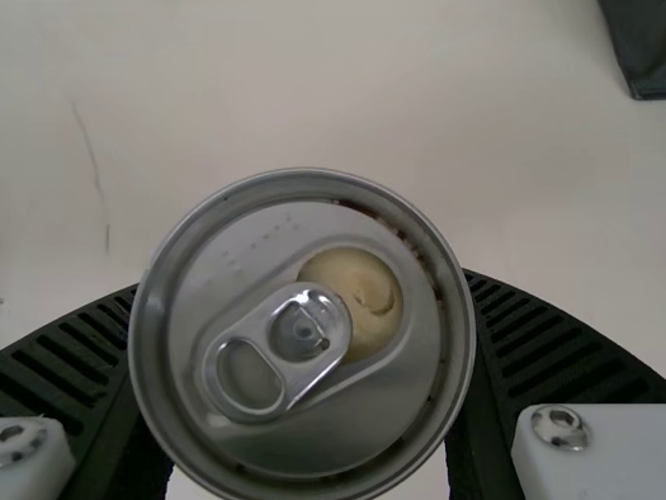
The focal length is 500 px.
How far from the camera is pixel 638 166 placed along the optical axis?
0.32m

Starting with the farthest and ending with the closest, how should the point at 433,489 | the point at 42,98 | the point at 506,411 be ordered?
the point at 42,98, the point at 433,489, the point at 506,411

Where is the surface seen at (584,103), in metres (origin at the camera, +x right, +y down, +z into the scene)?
(0.172, -0.100, 0.329)

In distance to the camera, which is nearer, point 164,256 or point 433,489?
point 164,256

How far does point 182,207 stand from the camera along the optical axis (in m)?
0.29

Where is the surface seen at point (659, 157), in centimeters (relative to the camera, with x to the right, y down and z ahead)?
(22.2, -6.3, 32.4)

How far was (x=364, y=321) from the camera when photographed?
0.09 m

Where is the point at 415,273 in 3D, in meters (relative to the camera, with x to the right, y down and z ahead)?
(0.015, 0.004, 0.092)

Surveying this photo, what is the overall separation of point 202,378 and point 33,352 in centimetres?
3.1

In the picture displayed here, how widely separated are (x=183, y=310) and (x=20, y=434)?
0.03 meters

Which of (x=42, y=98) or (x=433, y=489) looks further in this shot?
(x=42, y=98)

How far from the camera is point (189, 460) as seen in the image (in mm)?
82

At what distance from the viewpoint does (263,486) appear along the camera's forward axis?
3.29 inches

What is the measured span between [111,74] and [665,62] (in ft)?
1.15

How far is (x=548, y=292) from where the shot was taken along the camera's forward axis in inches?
11.60

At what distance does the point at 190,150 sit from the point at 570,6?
28.6 cm

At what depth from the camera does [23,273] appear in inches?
10.69

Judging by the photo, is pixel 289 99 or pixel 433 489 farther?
pixel 289 99

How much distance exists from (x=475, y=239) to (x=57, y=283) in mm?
238

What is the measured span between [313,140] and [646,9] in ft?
0.79

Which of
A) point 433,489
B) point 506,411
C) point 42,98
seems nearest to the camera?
point 506,411

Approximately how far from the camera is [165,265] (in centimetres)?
9.1

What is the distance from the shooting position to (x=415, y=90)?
31.8cm
